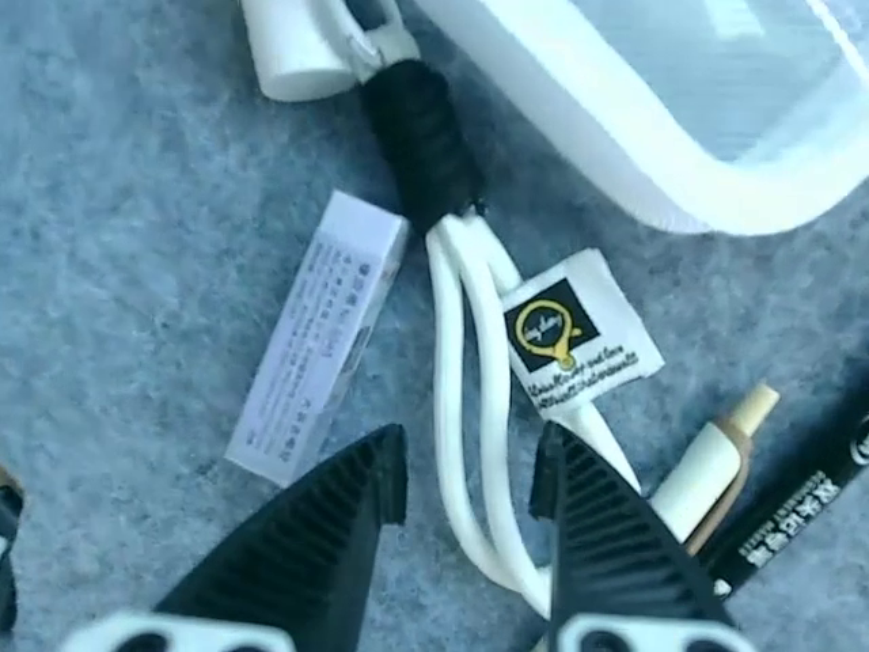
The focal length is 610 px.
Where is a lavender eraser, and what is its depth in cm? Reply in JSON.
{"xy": [319, 341], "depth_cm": 12.3}
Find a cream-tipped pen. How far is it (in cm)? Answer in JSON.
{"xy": [706, 455], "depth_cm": 13.0}
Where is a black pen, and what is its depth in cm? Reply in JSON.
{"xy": [801, 504], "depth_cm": 13.0}
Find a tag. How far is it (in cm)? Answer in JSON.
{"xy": [577, 333], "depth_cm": 12.7}
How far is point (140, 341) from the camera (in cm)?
13.9
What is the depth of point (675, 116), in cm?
12.9
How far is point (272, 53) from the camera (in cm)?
11.7
